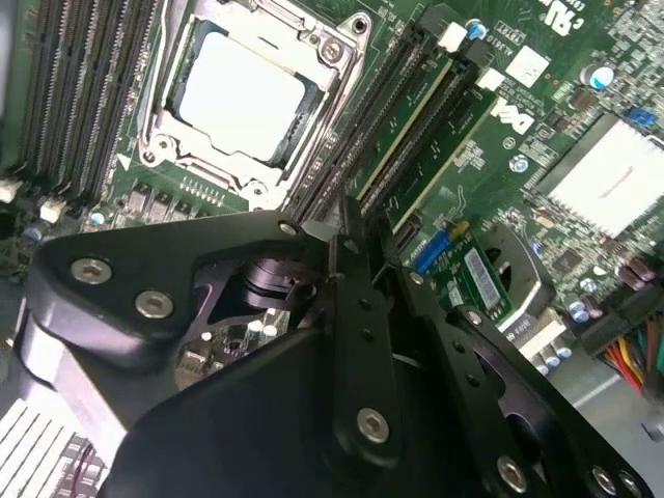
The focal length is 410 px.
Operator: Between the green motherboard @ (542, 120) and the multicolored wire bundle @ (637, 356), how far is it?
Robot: 131 mm
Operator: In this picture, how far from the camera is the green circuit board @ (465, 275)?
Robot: 177 mm
